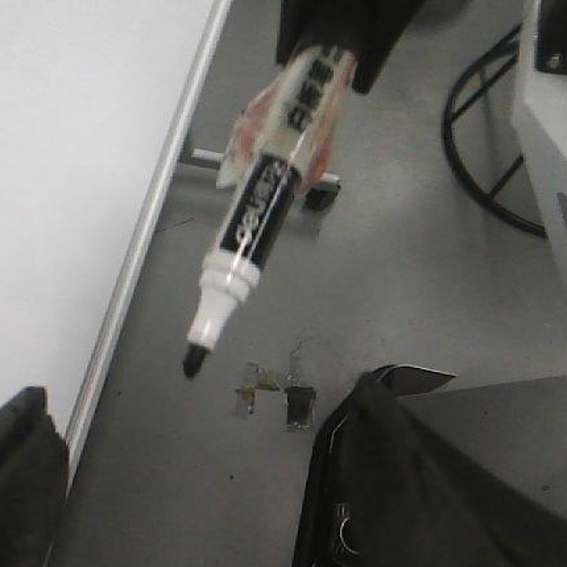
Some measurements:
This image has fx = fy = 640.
I need the length of the marker.
A) 9.5 cm
B) 16.0 cm

A) 9.5 cm

From this photo, how wide is the marker?

1.4 cm

What's the camera's distance to the marker?
A) 9.5 cm
B) 17.1 cm
C) 5.3 cm

B) 17.1 cm

